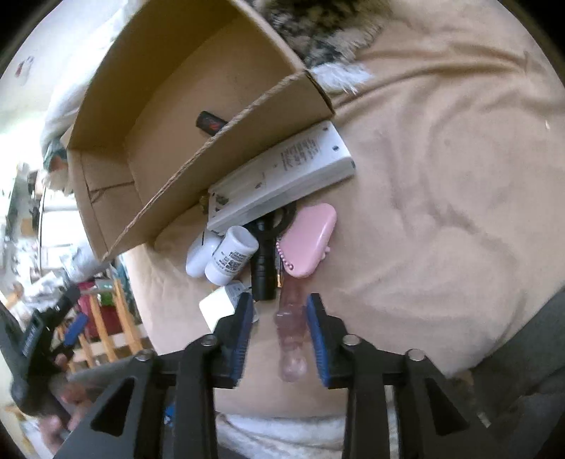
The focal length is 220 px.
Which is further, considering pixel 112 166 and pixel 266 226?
pixel 112 166

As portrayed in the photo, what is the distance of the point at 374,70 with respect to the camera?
11.4 cm

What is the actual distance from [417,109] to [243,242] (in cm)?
15.7

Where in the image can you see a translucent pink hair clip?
[291,335]

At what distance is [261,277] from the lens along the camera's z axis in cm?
16.1

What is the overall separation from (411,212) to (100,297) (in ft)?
6.576

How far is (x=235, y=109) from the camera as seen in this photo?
0.170m

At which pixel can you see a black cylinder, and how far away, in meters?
[263,261], 0.160 meters

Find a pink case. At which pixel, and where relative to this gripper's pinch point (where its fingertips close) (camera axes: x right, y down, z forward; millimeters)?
(309, 242), offset (17, -38, 10)

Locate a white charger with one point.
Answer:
[217, 305]

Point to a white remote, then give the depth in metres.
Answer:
[282, 176], 0.137 metres

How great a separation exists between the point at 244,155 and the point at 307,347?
15.0 centimetres

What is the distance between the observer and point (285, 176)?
0.135m

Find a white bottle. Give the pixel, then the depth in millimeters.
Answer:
(231, 255), 149 millimeters

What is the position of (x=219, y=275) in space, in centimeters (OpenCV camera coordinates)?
(-4.5, 2.2, 15.6)

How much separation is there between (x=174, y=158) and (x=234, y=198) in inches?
5.03

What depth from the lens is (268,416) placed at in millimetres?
183

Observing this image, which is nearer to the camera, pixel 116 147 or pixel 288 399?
pixel 288 399

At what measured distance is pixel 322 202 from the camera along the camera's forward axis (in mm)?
149

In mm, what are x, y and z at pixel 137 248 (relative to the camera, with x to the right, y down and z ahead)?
(-237, 6, 302)

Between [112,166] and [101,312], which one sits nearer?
[112,166]

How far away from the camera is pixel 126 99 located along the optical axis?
174 millimetres

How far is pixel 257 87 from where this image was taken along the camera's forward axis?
15.6 cm
